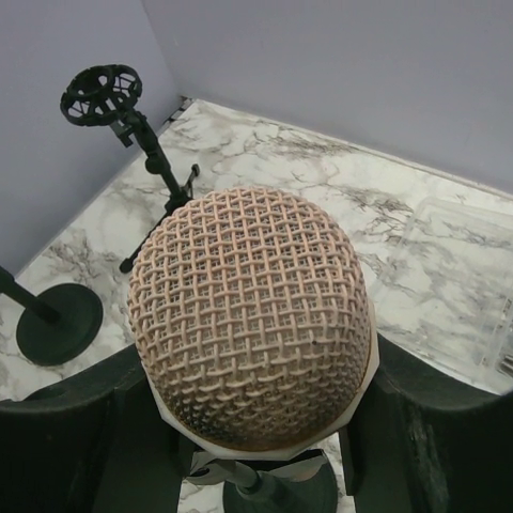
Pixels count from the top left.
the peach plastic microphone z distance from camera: 0.074 metres
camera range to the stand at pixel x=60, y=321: 0.520 metres
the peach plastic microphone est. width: 0.045 metres
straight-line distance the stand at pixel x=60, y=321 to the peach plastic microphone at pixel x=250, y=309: 0.528 metres
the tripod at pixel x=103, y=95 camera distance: 0.452 metres
